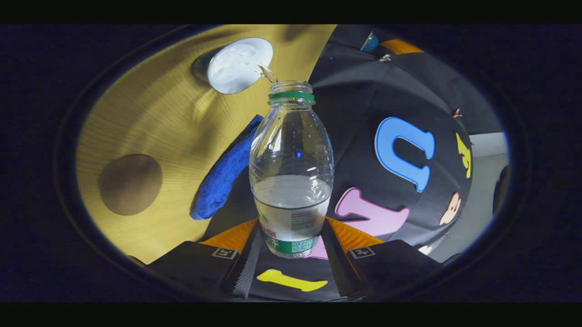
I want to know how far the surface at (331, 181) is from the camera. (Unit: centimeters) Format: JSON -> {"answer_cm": 10.6}
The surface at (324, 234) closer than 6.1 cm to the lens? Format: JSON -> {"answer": false}
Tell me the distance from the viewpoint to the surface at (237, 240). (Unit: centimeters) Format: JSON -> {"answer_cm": 9.4}
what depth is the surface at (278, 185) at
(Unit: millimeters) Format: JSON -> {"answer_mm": 94}
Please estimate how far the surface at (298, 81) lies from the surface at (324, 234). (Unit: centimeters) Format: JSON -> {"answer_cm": 15.7}
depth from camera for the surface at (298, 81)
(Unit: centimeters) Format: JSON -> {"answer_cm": 7.9}
